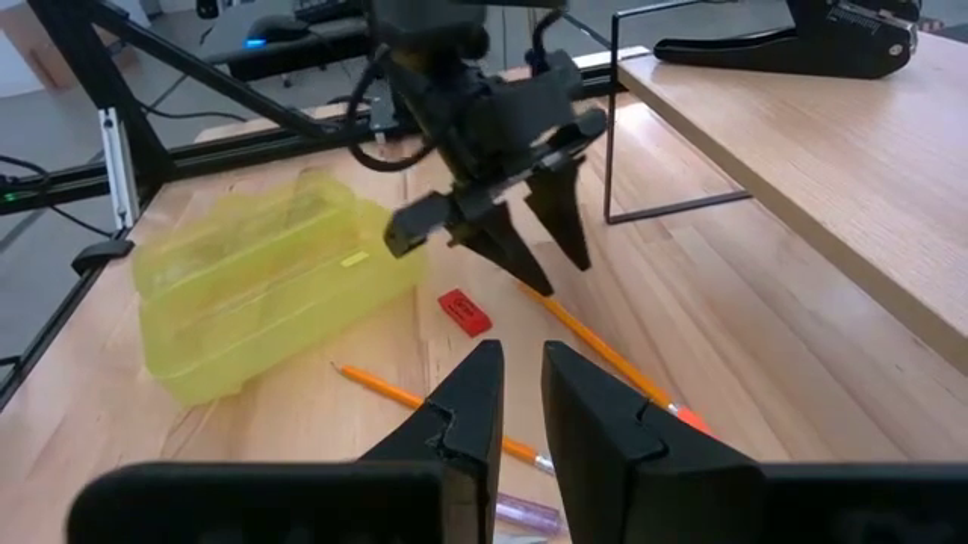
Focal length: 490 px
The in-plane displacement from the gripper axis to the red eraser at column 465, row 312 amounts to 2.3 cm to the left and 10.8 cm down.
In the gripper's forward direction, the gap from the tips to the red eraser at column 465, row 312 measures 25.6 cm.
